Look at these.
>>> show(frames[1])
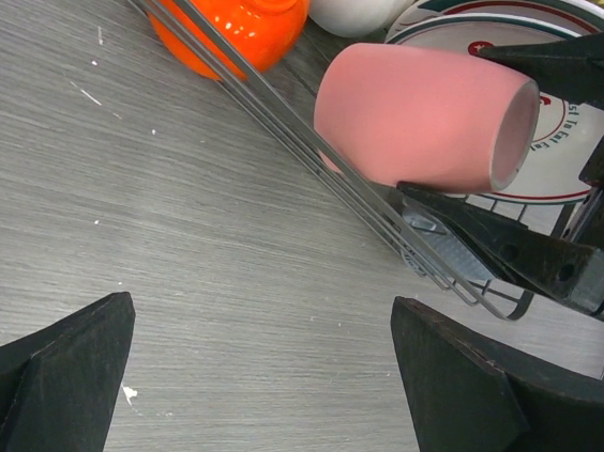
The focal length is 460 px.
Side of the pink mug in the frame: right.
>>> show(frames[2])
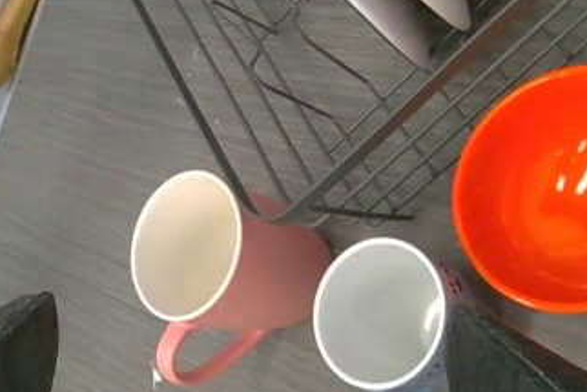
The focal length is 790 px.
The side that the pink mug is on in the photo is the left.
